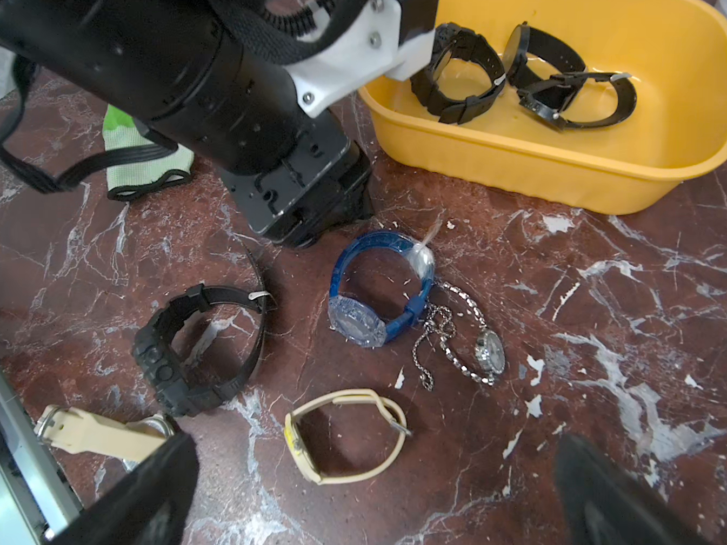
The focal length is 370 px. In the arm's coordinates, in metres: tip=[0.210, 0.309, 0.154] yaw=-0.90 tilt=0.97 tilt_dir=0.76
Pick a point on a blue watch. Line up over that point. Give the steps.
Blue watch: pixel (354, 319)
Going straight down, the gripper lands at: (404, 453)
Gap right in the picture: about -0.026 m
Gap up in the picture: about 0.067 m
Picture right, in the arm's axes = (cos(yaw), sin(yaw)) = (cos(-0.90), sin(-0.90)) = (0.622, -0.783)
Picture up, in the arm's axes = (-sin(yaw), cos(yaw)) = (0.783, 0.622)
Move = gap right * picture right + gap up * picture up = -0.026 * (0.622, -0.783) + 0.067 * (0.783, 0.622) = (0.036, 0.062) m
Goal = tip + move = (0.210, 0.309) + (0.036, 0.062) = (0.246, 0.371) m
Distance to move = sqrt(0.036^2 + 0.062^2) = 0.072 m
Already lined up (within 0.02 m)? 0.072 >= 0.02, so no
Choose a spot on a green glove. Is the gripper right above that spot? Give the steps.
Green glove: pixel (134, 180)
Going straight down, the gripper lands at: (404, 453)
Gap right in the picture: about -0.226 m
Gap up in the picture: about 0.193 m
Picture right, in the arm's axes = (cos(yaw), sin(yaw)) = (cos(-0.90), sin(-0.90)) = (0.622, -0.783)
Picture up, in the arm's axes = (-sin(yaw), cos(yaw)) = (0.783, 0.622)
Move = gap right * picture right + gap up * picture up = -0.226 * (0.622, -0.783) + 0.193 * (0.783, 0.622) = (0.011, 0.297) m
Goal = tip + move = (0.210, 0.309) + (0.011, 0.297) = (0.221, 0.606) m
Distance to move = sqrt(0.011^2 + 0.297^2) = 0.297 m
Lined up (within 0.02 m)? 0.297 >= 0.02, so no
